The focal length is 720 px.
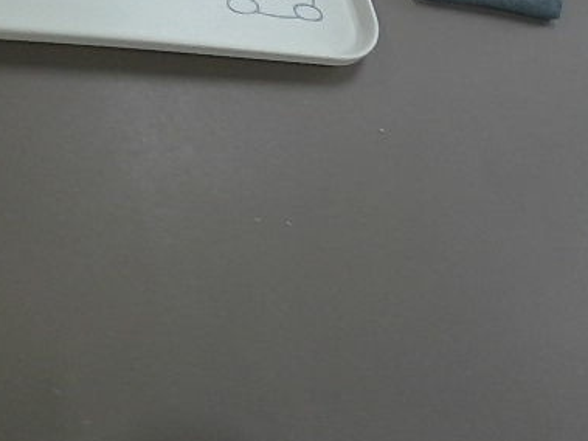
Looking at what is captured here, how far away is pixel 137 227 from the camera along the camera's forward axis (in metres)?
0.314

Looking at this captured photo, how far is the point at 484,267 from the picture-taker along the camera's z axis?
1.272 ft

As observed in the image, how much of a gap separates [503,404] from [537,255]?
0.306ft

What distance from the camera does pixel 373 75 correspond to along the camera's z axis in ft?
1.364

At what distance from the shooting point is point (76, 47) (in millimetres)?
341

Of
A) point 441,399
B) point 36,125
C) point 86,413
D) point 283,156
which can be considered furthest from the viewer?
point 283,156

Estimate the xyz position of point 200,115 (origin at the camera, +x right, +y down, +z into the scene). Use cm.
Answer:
(-4.6, -5.2, 35.3)

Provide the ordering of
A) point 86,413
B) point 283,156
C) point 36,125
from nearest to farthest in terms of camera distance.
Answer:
point 86,413 → point 36,125 → point 283,156

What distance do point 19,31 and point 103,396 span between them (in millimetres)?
166

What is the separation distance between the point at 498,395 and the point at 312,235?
118 millimetres

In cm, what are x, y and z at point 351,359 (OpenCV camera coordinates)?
(2.6, 6.2, 33.1)

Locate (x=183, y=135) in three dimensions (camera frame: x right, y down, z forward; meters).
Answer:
(-0.053, -0.041, 0.345)

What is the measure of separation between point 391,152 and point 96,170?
161 mm

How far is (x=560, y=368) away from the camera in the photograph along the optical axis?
1.243 feet

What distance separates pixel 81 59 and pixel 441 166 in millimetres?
202

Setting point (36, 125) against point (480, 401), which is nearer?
point (36, 125)

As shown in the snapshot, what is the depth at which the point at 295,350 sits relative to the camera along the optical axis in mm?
322

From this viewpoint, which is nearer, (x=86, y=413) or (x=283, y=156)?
(x=86, y=413)

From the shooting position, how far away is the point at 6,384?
0.877 feet

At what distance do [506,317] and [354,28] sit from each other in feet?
0.604

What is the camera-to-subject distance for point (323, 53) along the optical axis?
39.0 cm

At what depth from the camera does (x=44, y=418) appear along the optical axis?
10.55 inches

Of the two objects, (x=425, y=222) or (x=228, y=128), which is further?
(x=425, y=222)
